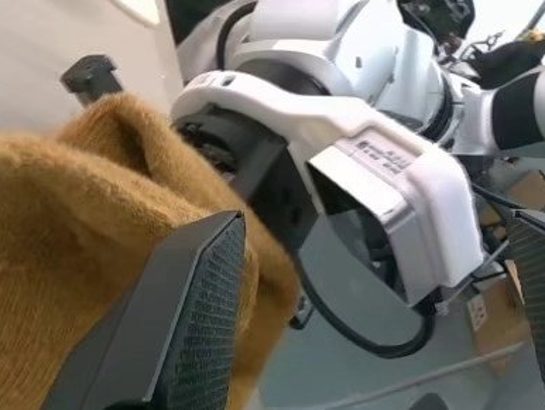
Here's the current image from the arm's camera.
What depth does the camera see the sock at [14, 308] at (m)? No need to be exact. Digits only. 0.12
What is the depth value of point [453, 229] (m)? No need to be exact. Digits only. 0.13
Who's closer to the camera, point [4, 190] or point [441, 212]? point [4, 190]
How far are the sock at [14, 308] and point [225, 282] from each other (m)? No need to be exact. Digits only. 0.06
